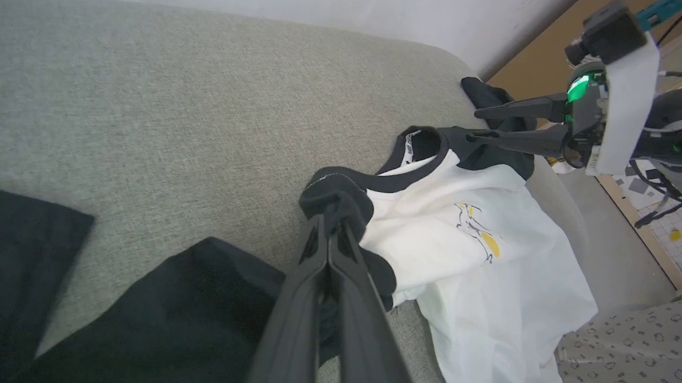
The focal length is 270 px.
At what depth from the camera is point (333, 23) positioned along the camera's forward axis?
1.656ft

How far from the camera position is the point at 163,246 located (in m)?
0.14

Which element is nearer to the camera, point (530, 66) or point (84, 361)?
point (84, 361)

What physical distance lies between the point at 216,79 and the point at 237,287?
0.17m

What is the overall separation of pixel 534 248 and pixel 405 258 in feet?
0.57

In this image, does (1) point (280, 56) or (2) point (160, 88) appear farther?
(1) point (280, 56)

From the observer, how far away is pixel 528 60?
2.911 feet

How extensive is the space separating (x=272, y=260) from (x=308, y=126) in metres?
0.12

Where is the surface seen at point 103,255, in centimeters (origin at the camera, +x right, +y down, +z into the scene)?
(-11.9, 3.2, 13.1)

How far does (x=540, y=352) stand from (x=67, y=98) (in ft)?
1.37

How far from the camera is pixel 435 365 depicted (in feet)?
0.65

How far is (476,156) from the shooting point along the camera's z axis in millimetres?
295

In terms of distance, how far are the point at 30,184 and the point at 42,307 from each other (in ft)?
0.21

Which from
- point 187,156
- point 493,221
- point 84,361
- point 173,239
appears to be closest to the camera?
point 84,361

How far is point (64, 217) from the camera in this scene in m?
0.13

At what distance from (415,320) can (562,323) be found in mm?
179

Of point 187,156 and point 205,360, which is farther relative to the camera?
point 187,156

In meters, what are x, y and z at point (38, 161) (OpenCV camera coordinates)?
(-0.165, -0.016, 0.136)

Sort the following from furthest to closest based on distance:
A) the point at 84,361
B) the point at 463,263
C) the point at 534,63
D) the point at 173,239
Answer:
the point at 534,63
the point at 463,263
the point at 173,239
the point at 84,361

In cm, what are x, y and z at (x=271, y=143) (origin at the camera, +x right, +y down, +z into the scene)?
(-5.4, -3.7, 20.7)

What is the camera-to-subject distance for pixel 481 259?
0.712ft

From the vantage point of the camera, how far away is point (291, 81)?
254mm

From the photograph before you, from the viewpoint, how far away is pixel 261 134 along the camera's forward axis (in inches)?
8.17
